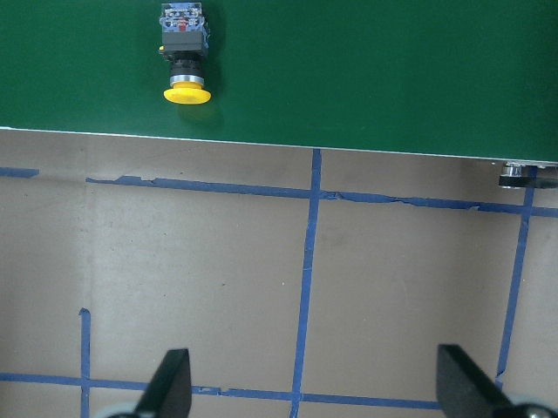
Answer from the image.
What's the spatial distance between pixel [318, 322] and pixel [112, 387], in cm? 25.2 cm.
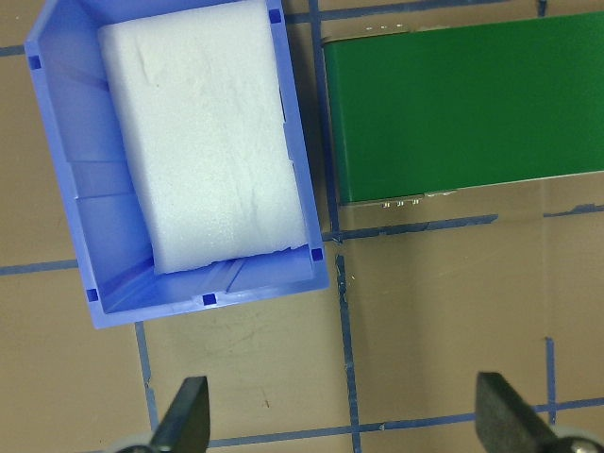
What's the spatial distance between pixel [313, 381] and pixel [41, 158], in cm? 40.0 cm.
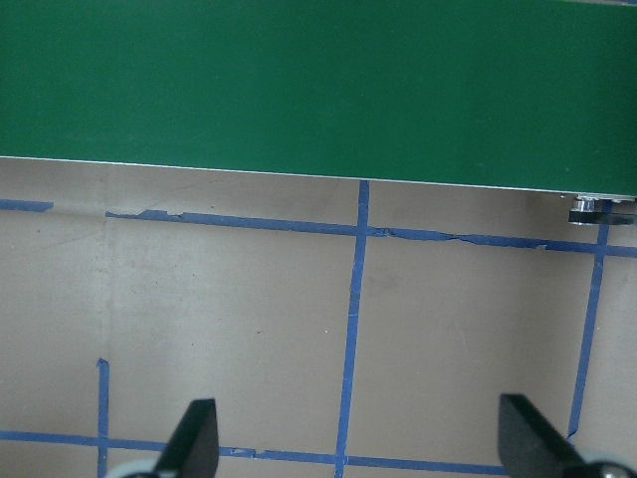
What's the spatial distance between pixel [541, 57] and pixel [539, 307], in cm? 23.7 cm.
